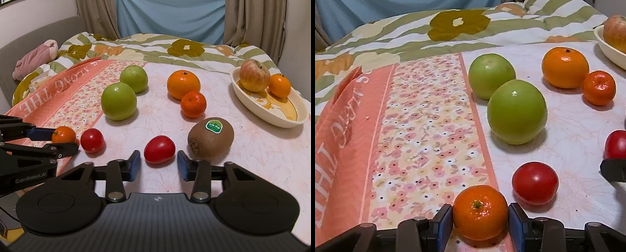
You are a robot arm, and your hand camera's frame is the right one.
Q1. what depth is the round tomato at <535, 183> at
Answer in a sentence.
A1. From the viewpoint of this photo, the round tomato at <535, 183> is 6.2 inches away.

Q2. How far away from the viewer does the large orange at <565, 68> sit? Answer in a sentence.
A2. The estimated depth of the large orange at <565, 68> from the camera is 10.0 inches.

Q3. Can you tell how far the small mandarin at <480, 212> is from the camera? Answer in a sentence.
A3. The small mandarin at <480, 212> lies at roughly 5.3 inches from the camera.

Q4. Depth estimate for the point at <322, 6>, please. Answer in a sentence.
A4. The point at <322, 6> is at a depth of 47.5 inches.

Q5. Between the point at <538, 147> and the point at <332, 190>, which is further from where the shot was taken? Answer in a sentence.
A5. From the camera's viewpoint, the farther of the point at <332, 190> and the point at <538, 147> is the point at <538, 147>.

